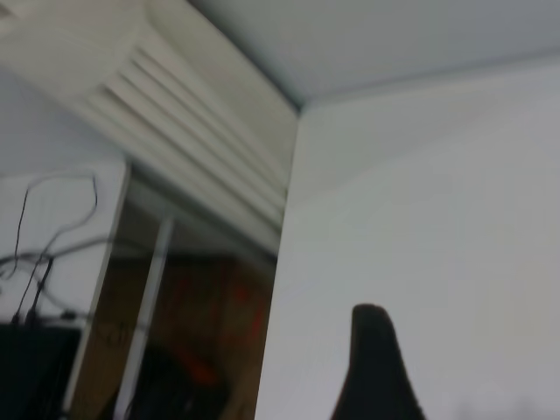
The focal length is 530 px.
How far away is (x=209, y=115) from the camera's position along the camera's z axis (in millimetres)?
708

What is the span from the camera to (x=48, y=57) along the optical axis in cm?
57.4

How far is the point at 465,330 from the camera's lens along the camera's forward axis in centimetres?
59.1

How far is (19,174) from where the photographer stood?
1.110 metres

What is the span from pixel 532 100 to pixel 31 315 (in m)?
0.860

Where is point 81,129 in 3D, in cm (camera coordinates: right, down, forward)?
(-32.9, -14.0, 87.0)

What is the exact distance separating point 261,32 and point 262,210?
0.912 feet

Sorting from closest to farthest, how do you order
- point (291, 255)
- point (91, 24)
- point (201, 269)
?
point (91, 24) → point (291, 255) → point (201, 269)

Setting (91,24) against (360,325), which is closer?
(360,325)

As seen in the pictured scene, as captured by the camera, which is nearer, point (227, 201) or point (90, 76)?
point (90, 76)

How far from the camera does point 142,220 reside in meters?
1.178

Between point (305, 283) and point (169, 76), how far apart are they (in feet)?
1.029

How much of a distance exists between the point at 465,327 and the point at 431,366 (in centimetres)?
5.6

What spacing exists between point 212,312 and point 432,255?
122.2 cm

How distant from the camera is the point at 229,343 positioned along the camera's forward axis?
168.0 cm

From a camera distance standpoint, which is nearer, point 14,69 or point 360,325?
point 360,325

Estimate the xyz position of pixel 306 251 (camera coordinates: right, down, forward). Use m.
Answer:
(0.028, 0.048, 0.726)

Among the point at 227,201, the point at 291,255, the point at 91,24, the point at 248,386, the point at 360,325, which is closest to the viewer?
the point at 360,325

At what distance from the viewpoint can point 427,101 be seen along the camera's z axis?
2.318ft

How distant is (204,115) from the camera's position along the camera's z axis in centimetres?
70.1

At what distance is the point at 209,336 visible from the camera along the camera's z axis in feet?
5.659

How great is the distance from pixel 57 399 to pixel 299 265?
1.596 ft

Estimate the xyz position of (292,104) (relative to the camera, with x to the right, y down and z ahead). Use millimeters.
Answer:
(10, -172, 825)
